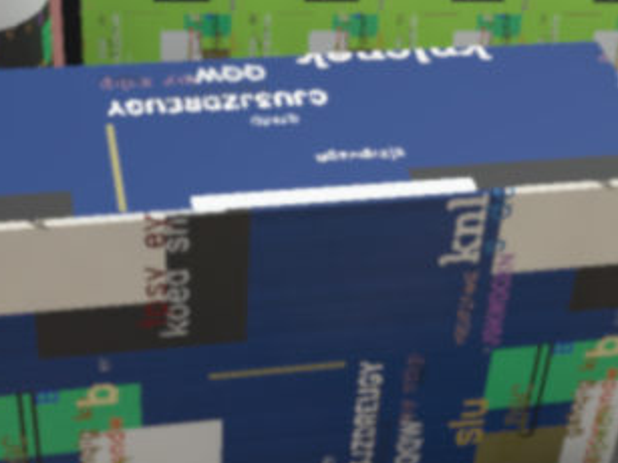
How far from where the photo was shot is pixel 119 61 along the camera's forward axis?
24.89 inches

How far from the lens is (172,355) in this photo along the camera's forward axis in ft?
0.978

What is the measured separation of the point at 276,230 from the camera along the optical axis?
11.14 inches

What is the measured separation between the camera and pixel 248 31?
0.633 m

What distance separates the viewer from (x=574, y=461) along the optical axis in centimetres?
34.6
